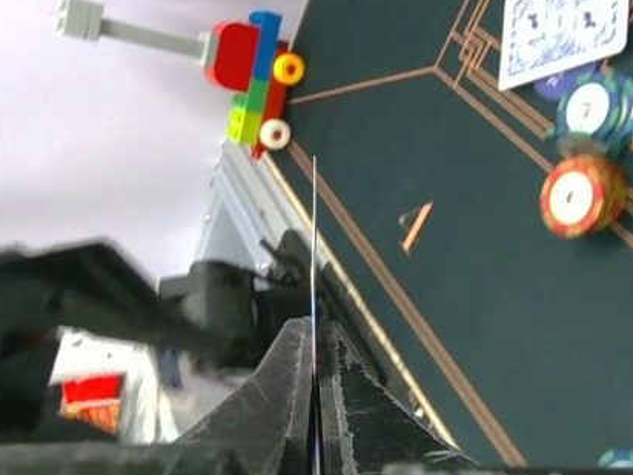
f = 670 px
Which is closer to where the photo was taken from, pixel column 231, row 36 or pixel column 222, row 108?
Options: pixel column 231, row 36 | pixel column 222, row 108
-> pixel column 231, row 36
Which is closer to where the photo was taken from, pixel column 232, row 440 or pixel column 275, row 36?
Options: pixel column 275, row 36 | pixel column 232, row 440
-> pixel column 232, row 440
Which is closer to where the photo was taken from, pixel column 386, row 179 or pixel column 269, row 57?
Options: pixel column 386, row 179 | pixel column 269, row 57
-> pixel column 386, row 179
